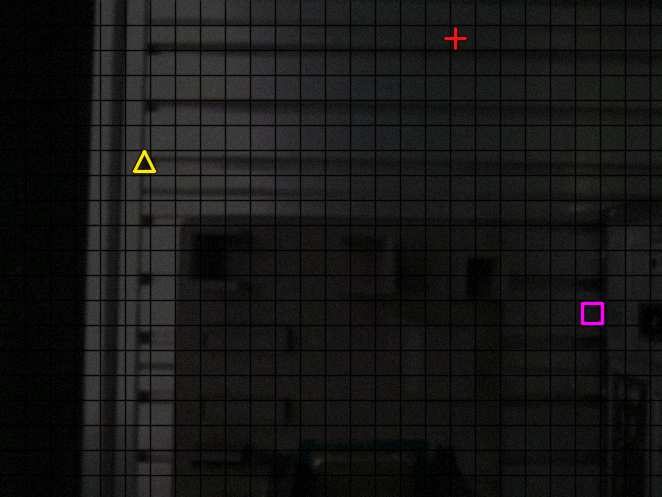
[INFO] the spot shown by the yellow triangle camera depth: 37.7 centimeters.
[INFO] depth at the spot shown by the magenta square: 37.2 centimeters.
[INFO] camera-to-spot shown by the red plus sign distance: 38.4 centimeters.
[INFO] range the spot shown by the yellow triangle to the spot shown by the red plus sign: 23.3 centimeters.
